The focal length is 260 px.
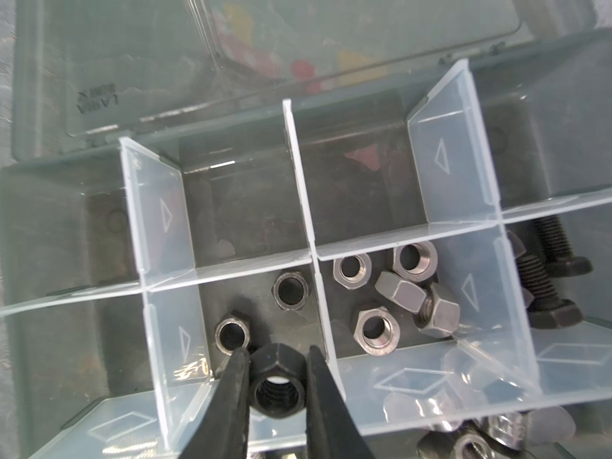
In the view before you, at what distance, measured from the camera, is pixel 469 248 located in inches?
5.04

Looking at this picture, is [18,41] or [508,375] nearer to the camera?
[508,375]

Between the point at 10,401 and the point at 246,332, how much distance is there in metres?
0.171

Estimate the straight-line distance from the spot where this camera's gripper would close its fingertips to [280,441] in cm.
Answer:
3.2

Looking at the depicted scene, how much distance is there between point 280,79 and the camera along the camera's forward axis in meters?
0.163

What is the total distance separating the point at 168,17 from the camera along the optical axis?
16.1 centimetres

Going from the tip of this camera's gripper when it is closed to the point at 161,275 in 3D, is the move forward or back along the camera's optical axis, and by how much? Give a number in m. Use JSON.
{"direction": "forward", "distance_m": 0.019}

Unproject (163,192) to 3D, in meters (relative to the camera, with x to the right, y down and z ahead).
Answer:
(-0.077, -0.019, 0.130)

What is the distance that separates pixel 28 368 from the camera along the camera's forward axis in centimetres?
11.1

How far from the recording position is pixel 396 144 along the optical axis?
0.532 feet

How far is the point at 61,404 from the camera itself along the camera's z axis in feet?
0.412

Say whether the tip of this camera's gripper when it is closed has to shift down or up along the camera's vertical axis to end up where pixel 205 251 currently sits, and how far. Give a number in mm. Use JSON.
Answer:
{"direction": "up", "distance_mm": 34}

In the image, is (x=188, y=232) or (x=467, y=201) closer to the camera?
(x=467, y=201)

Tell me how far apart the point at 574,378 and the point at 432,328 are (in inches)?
1.92

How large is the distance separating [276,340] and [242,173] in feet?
0.325

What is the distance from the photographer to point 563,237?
0.154 metres

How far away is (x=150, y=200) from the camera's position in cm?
11.6

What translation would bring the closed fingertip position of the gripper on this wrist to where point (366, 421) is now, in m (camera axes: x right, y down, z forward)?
(0.035, 0.023, 0.011)

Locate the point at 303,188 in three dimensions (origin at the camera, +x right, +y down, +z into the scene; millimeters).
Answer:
(-2, -16, 105)

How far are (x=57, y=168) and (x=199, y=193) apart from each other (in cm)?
7.2

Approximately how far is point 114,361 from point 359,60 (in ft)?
0.782

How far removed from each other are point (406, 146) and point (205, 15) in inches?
6.11

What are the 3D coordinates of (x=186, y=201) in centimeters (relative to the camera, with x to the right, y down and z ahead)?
(-7.7, -1.7, 15.6)

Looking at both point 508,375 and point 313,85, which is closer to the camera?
point 508,375

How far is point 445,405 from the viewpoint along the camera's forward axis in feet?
0.363
